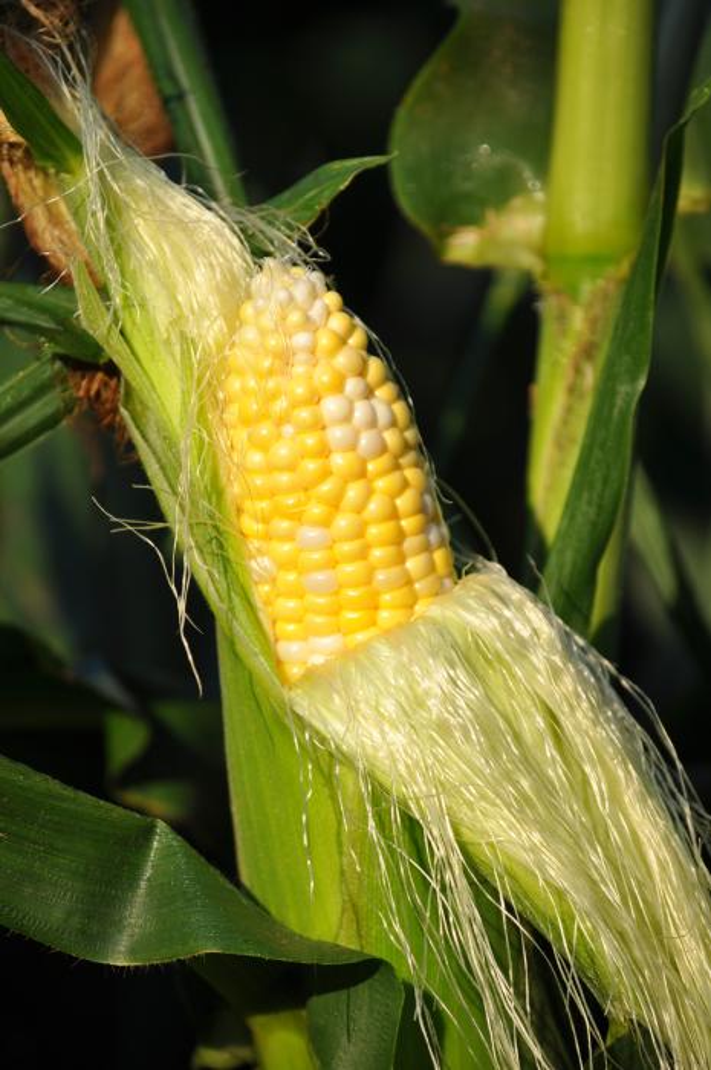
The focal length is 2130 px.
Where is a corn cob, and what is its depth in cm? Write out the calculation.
Location: (324, 474)
Edge pixels: (275, 260), (358, 642)
Apparent size = √((358 − 275)² + (642 − 260)²) = 391 px
Actual size ≈ 9.2 cm
Depth = focal length × actual size ÷ apparent size = 2130 × 9.2 ÷ 391 = 50.1 cm
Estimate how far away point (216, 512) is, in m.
0.51
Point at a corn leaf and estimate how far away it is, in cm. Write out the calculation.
Location: (321, 188)
Edge pixels: (279, 211), (389, 156)
Apparent size = √((389 − 279)² + (211 − 156)²) = 123 px
Actual size ≈ 3.2 cm
Depth = focal length × actual size ÷ apparent size = 2130 × 3.2 ÷ 123 = 55.4 cm
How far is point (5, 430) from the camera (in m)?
0.54
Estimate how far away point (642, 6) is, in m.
0.59
